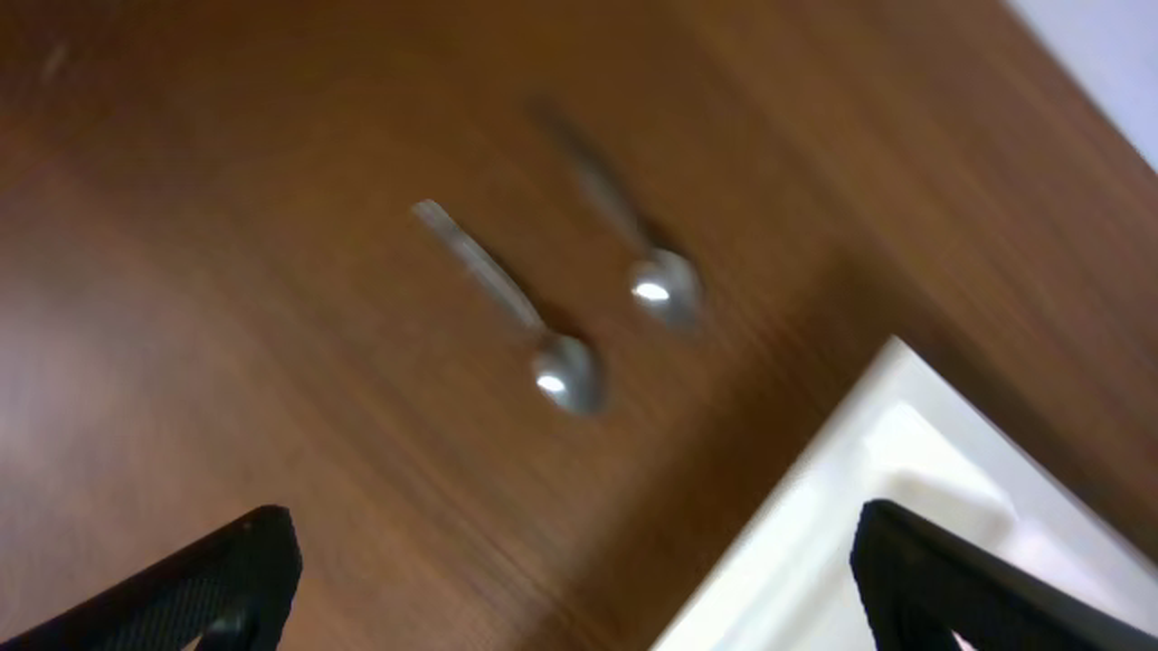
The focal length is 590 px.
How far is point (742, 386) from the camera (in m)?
0.299
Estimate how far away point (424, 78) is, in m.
0.291
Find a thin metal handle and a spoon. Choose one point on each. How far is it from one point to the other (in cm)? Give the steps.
Thin metal handle: pixel (500, 286), depth ~ 29.0 cm
Spoon: pixel (565, 367), depth ~ 29.0 cm
Difference across the image ~ 5.1 cm
Depth difference = 29.0 - 29.0 = 0.0 cm
Straight-line distance = sqrt(difference across the image**2 + depth difference**2) = sqrt(5.1**2 + 0.0**2) = 5.1 cm
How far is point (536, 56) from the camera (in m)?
0.297
